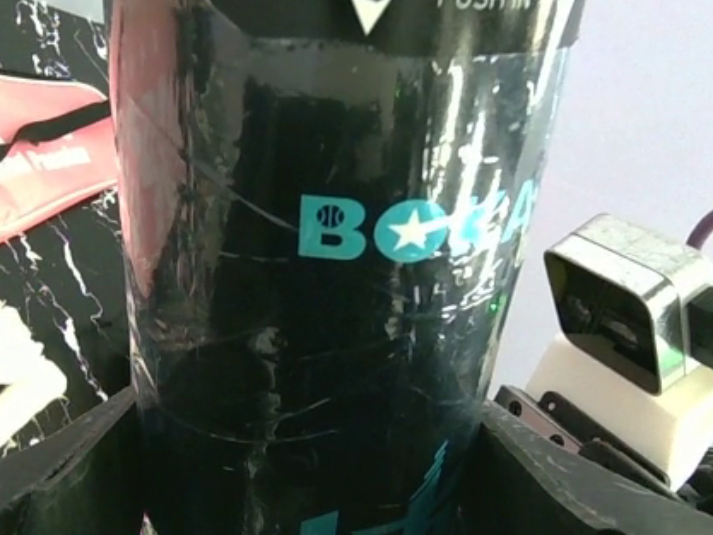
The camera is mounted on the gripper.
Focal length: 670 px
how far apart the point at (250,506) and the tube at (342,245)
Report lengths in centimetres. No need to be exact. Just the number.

4

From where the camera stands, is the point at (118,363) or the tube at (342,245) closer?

tube at (342,245)

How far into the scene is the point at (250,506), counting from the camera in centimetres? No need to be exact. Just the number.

10

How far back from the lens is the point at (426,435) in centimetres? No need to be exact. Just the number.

10

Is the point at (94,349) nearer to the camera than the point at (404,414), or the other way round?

point at (404,414)

